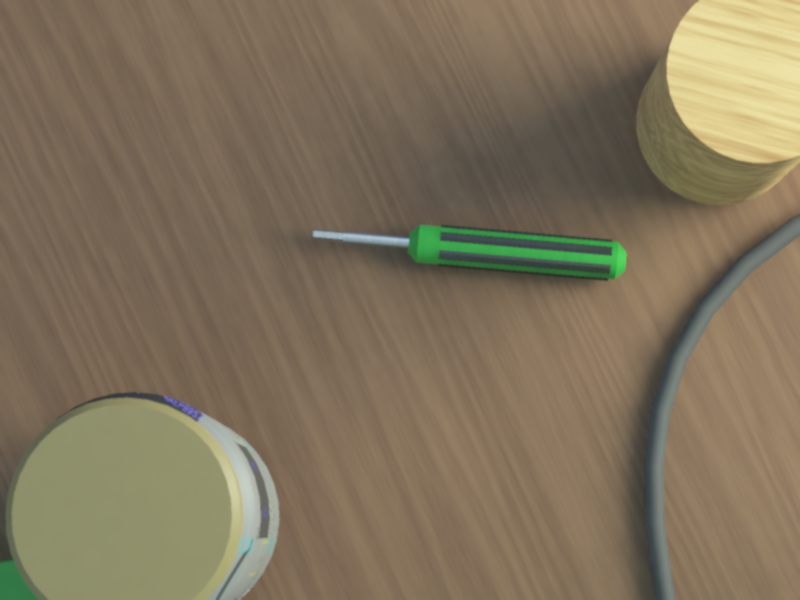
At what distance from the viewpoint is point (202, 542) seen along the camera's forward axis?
0.541 metres

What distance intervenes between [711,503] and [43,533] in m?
0.237

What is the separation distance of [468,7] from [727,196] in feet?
0.353

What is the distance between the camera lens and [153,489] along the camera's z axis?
1.779ft

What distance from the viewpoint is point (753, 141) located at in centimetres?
60.9

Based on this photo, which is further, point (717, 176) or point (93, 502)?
point (717, 176)

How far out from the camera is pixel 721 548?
676mm

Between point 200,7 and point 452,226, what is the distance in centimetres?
11.3

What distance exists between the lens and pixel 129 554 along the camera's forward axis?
540 millimetres

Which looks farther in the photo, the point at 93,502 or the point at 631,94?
the point at 631,94

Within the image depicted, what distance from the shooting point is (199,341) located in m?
0.683

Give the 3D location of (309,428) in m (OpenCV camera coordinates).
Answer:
(-0.030, 0.042, 0.680)

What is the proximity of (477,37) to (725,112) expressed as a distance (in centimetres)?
11.4

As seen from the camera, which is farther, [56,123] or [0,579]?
[56,123]

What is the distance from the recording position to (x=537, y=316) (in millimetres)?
684

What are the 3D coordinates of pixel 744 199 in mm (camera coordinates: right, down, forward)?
(113, -33, 681)

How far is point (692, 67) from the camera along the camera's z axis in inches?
24.06

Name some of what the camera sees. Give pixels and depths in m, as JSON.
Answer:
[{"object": "jar", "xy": [140, 505], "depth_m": 0.542}]
